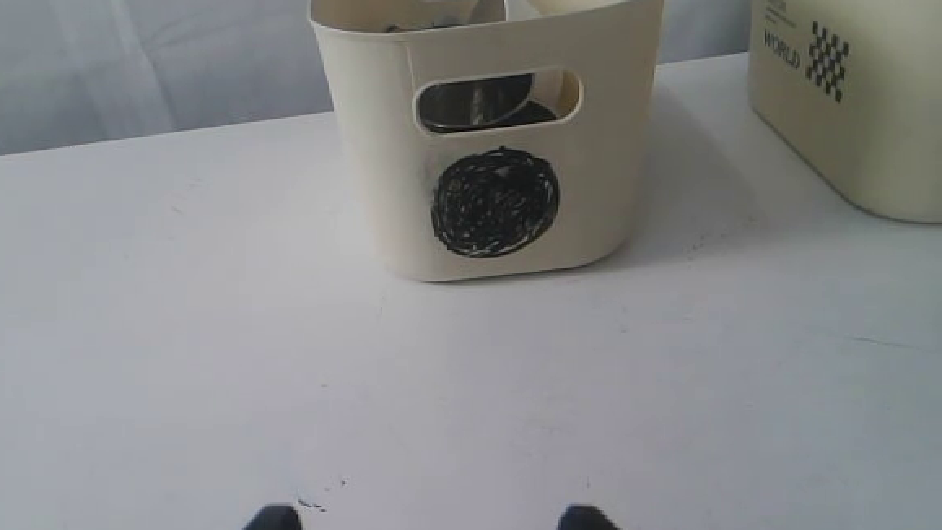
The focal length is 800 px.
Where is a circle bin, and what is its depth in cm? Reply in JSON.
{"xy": [516, 194], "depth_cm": 40.7}
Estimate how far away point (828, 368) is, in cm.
36.4
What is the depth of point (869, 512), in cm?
29.8
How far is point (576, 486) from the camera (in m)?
0.323
